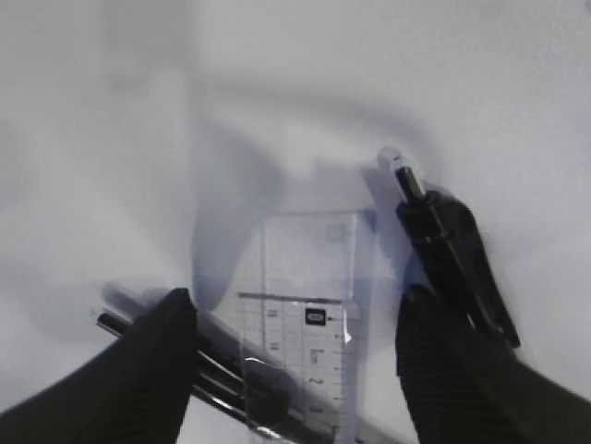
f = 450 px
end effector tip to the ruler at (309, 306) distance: 15 millimetres
